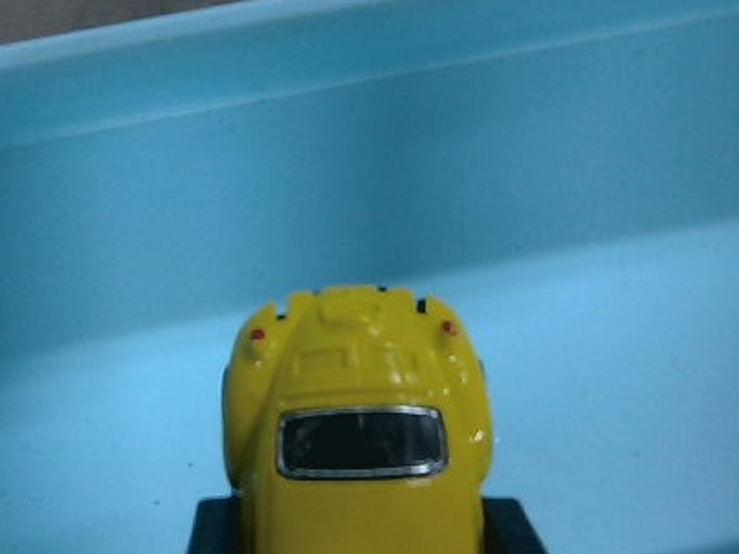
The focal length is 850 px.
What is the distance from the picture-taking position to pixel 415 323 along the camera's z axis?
158 millimetres

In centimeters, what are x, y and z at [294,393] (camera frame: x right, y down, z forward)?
(-1.3, 2.0, 14.6)

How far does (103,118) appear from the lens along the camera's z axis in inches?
9.12

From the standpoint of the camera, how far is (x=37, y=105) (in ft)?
0.608

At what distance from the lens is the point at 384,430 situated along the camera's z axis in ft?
0.471

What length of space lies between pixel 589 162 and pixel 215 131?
0.356 ft

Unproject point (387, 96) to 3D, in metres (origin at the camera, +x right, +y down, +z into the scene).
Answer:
(0.005, -0.052, 0.242)

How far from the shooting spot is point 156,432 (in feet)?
0.823

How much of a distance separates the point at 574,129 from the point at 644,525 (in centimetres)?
12.2

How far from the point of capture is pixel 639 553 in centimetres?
27.0

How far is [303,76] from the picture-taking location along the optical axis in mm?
232

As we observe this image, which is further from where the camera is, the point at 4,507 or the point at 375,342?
the point at 4,507

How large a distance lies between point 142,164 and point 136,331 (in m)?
0.049

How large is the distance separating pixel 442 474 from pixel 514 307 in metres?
0.118

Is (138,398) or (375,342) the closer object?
(375,342)

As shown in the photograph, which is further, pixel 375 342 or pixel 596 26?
pixel 596 26

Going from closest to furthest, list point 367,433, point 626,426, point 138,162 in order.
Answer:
point 367,433 → point 138,162 → point 626,426

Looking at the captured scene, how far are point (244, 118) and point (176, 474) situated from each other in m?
0.108

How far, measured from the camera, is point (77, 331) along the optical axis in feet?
0.800

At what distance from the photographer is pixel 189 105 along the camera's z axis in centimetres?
23.5

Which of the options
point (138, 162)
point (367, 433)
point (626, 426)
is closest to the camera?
point (367, 433)

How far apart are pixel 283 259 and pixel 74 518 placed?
101mm

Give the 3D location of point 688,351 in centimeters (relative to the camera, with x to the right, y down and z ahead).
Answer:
(9.5, 2.2, 26.2)
